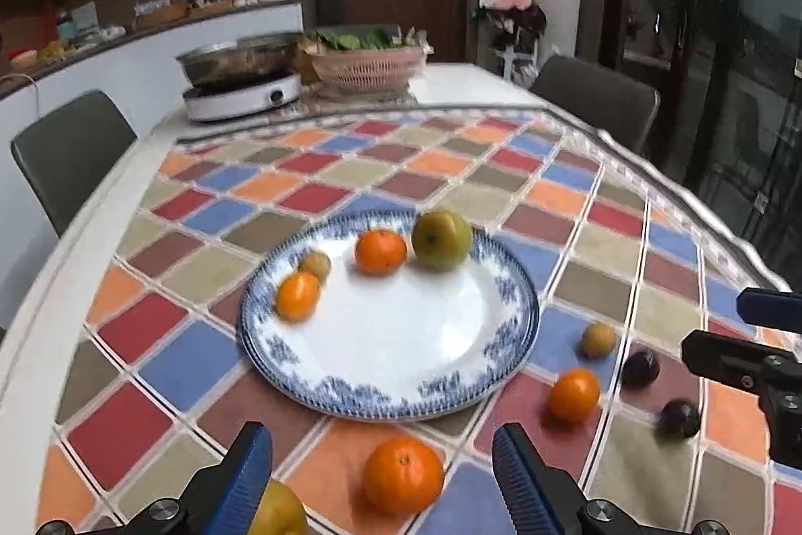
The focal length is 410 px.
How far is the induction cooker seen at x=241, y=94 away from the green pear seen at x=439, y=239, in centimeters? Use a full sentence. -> From the induction cooker seen at x=241, y=94 to the green pear seen at x=439, y=239 it is 56.4 cm.
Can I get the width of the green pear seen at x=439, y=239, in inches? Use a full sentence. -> The green pear seen at x=439, y=239 is approximately 1.9 in in width.
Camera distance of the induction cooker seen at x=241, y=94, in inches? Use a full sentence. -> The z-distance from the camera to the induction cooker seen at x=241, y=94 is 24.9 in.
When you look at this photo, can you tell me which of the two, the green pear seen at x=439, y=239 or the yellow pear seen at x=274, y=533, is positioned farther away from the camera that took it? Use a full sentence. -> Between the green pear seen at x=439, y=239 and the yellow pear seen at x=274, y=533, the object deeper in the scene is the green pear.
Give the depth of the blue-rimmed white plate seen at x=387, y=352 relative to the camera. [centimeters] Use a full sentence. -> The blue-rimmed white plate seen at x=387, y=352 appears at a camera distance of 27.2 cm.
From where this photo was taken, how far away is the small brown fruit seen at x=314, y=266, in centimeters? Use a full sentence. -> The distance from the camera to the small brown fruit seen at x=314, y=266 is 30.9 cm.
